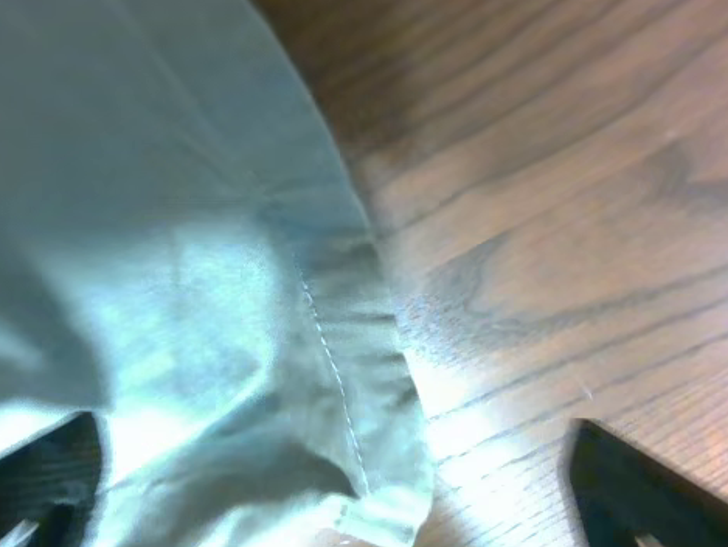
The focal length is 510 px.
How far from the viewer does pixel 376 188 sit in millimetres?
135

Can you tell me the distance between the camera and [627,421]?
0.197 metres

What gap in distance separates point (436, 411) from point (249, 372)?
0.070 meters

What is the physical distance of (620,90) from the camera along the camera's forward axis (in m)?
0.141

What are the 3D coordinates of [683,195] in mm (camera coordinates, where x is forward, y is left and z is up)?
(160, -99, 24)

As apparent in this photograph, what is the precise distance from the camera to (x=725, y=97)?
0.150 meters

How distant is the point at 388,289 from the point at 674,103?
0.097 metres

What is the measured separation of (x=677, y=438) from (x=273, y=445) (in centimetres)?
16.6

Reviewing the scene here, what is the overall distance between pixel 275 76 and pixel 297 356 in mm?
70

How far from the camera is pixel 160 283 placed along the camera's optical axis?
4.81 inches

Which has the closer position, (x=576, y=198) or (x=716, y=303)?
(x=576, y=198)

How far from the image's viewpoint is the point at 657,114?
0.147 metres

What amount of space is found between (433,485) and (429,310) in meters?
0.073

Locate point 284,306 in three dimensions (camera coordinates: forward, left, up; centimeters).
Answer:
(12.9, 2.1, -0.9)

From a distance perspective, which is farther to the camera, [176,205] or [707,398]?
[707,398]

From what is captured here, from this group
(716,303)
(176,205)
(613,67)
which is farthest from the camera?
(716,303)

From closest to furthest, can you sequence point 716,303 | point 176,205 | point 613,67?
point 176,205 → point 613,67 → point 716,303

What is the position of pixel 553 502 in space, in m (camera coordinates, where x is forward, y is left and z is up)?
(0.206, -0.076, -0.092)

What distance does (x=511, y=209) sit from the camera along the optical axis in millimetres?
148

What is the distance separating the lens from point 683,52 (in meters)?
0.141

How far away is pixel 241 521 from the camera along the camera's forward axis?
0.140 m

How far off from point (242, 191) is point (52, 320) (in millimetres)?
58

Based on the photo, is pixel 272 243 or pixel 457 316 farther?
pixel 457 316
